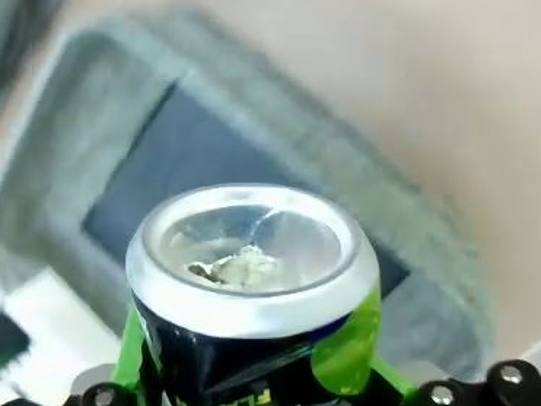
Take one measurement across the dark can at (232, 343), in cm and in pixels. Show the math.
Real span ≈ 4.8 cm
Opposite edges: (150, 348), (376, 336)
Span in the image = √((376 − 150)² + (348 − 336)²) = 226 px
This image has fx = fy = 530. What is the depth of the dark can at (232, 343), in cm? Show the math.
Depth = focal length × real span / span in the image = 530 × 4.8 / 226 = 11.3 cm
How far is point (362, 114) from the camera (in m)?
0.327
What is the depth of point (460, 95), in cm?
30.5
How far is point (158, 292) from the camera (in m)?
0.102
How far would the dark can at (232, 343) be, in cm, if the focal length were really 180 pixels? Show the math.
Depth = focal length × real span / span in the image = 180 × 4.8 / 226 = 3.8 cm
